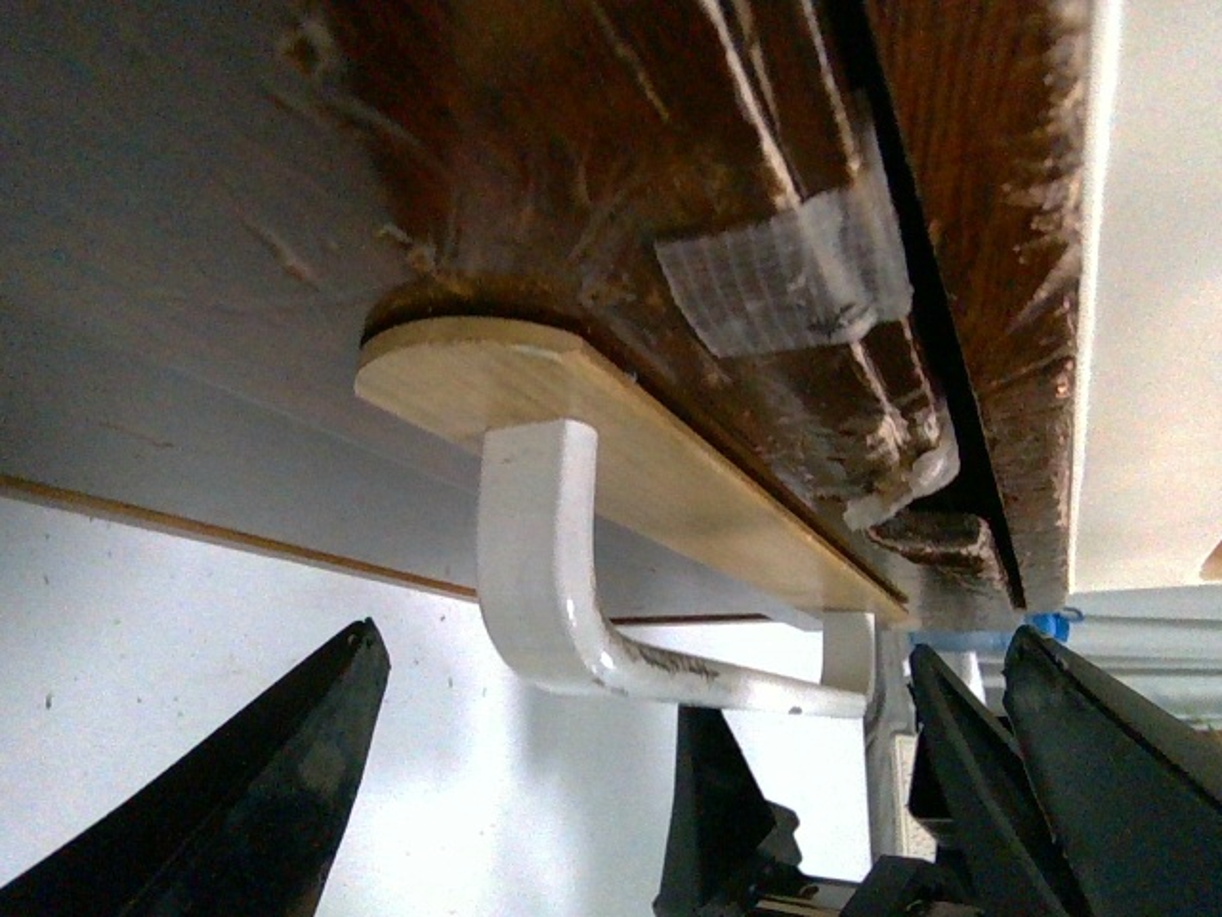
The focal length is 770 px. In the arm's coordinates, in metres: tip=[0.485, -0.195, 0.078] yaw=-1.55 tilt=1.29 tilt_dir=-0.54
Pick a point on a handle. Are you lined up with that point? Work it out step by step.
Handle: at (554, 612)
Going straight down, the gripper lands at: (30, 693)
Offset right in the image ~ -0.026 m (measured in the arm's xy plane; from this camera angle, the point appears right of the landing spot)
Offset up in the image ~ -0.003 m
Image right, in the arm's axes = (cos(yaw), sin(yaw)) = (cos(-1.55), sin(-1.55)) = (0.021, -1.000)
Image up, in the arm's axes = (-sin(yaw), cos(yaw)) = (1.000, 0.021)
Move = offset right * image right + offset up * image up = -0.026 * (0.021, -1.000) + (-0.003) * (1.000, 0.021) = (-0.004, 0.026) m
Target = tip + move = (0.485, -0.195) + (-0.004, 0.026) = (0.481, -0.169) m
Distance to move = sqrt((-0.004)**2 + 0.026**2) = 0.026 m
Lined up (within 0.02 m)? 0.026 >= 0.02, so no
